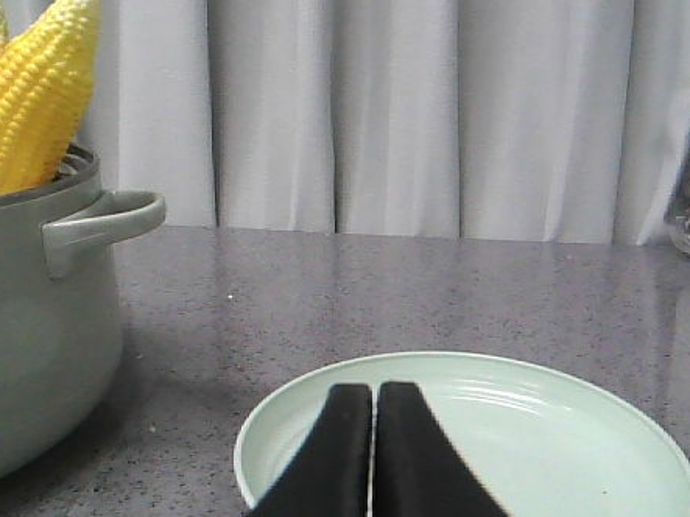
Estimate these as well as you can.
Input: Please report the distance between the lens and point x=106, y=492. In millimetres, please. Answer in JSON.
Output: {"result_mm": 359}
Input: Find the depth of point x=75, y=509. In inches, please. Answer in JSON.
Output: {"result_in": 13.6}
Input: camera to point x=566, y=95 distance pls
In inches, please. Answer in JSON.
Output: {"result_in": 28.9}
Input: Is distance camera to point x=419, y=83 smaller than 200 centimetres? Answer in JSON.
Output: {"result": true}
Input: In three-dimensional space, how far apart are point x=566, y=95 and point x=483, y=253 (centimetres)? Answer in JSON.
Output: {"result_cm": 17.1}
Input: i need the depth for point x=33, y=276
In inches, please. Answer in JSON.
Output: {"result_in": 13.1}
